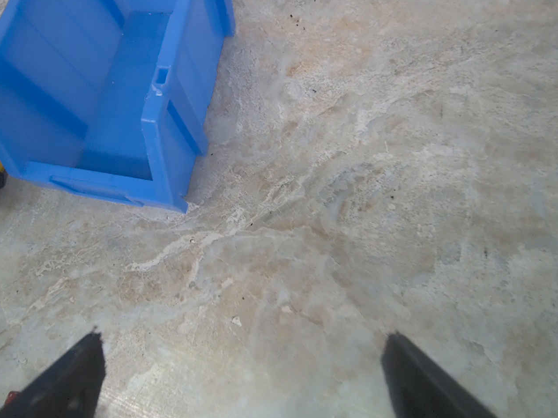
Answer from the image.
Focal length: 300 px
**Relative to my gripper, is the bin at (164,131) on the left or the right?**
left

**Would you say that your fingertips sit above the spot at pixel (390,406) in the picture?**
yes

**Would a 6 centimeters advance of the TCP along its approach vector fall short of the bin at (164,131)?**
yes

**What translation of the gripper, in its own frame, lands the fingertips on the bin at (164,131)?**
5.6 centimeters to the left / 2.3 centimeters up / 13.4 centimeters forward

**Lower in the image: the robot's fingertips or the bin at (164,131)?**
the robot's fingertips

